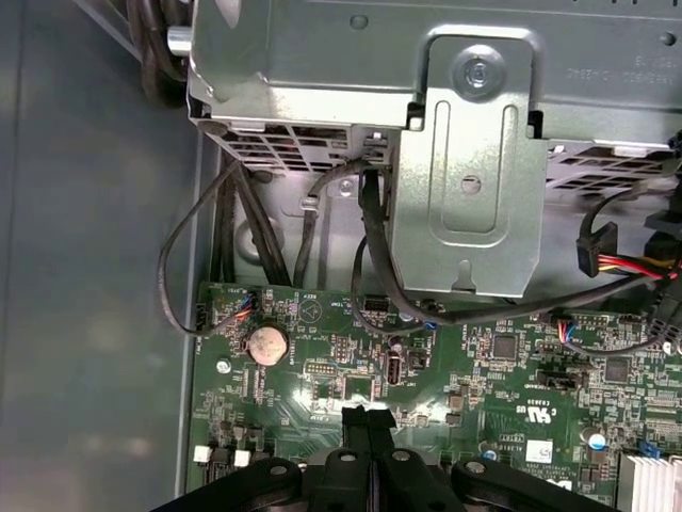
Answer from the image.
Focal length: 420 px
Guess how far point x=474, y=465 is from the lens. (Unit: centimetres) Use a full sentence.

Point x=474, y=465 has a depth from the camera of 10.4 centimetres.

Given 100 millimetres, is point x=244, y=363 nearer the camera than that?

nope

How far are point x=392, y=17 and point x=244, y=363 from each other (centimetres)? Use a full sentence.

Between point x=392, y=17 and point x=244, y=363, the distance is 17.4 centimetres.

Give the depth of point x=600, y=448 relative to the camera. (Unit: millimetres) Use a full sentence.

Measured from the camera, point x=600, y=448 is 210 millimetres away.

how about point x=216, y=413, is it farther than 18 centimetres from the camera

yep

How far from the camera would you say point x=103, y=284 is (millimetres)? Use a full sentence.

Point x=103, y=284 is at a depth of 145 millimetres.

